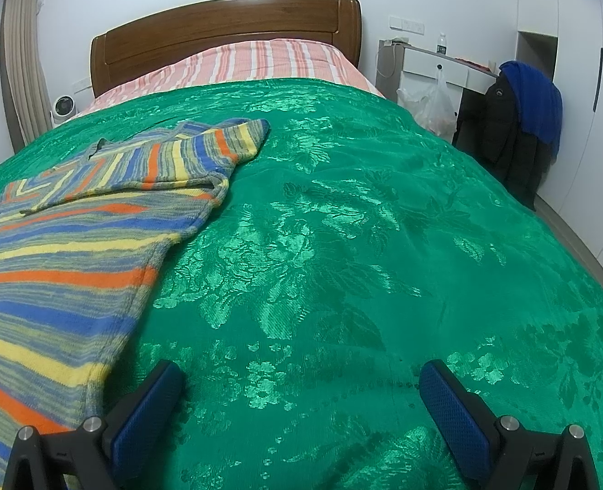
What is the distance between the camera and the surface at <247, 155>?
25.5 cm

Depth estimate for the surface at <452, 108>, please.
130.9 cm

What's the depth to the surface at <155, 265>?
13.0 cm

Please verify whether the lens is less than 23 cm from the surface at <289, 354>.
yes

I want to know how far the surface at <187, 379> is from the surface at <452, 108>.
174.0 cm

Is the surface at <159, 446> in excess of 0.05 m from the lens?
yes

